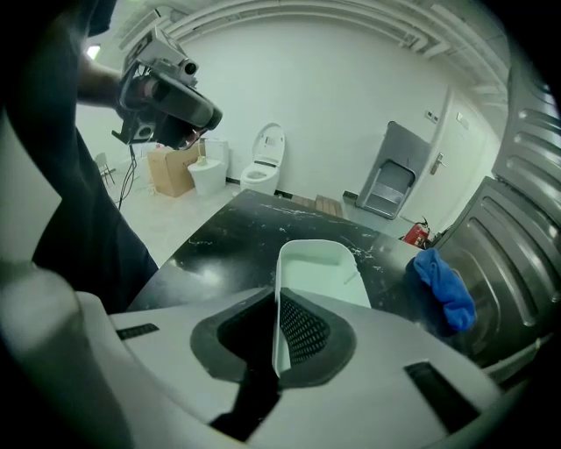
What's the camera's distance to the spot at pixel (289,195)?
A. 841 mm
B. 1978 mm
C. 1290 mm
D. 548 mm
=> B
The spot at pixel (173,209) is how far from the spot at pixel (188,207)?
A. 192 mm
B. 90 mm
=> A
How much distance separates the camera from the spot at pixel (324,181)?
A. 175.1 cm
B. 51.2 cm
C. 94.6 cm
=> A
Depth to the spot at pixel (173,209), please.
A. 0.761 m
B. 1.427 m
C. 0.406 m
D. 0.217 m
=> B
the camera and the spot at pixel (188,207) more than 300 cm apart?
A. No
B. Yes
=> A
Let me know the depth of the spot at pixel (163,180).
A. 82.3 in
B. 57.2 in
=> B
